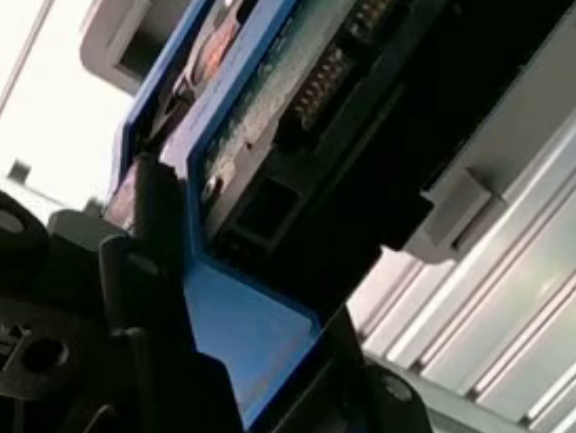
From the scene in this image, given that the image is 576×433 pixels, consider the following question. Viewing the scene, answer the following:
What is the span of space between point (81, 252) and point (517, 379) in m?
0.407

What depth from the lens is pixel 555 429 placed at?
503 millimetres

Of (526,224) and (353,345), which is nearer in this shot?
(353,345)

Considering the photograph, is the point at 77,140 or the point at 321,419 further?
the point at 77,140

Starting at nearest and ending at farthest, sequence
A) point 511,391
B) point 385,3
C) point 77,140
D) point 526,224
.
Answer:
point 385,3, point 77,140, point 526,224, point 511,391

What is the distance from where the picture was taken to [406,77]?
128 millimetres

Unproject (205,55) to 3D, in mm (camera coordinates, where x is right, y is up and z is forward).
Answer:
(-21, 39, 212)

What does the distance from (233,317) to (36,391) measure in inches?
1.53

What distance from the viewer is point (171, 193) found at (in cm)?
14.9

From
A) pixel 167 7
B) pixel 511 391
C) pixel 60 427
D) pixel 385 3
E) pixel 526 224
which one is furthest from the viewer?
pixel 511 391

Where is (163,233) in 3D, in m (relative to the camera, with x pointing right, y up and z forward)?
(-0.019, -0.003, 0.129)

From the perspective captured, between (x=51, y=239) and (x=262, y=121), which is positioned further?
(x=262, y=121)

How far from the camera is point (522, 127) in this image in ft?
1.339

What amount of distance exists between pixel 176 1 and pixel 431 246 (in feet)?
0.558

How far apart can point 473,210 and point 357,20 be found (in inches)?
11.15

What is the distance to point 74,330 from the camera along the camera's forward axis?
10.6 cm

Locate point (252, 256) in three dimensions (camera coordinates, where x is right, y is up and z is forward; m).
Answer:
(-0.006, -0.007, 0.136)

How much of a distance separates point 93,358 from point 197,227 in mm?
45

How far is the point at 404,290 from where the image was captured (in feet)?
1.469

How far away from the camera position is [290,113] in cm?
13.2

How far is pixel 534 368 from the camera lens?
0.480 m

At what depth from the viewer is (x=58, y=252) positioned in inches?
4.45

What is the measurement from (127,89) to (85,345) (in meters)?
0.282
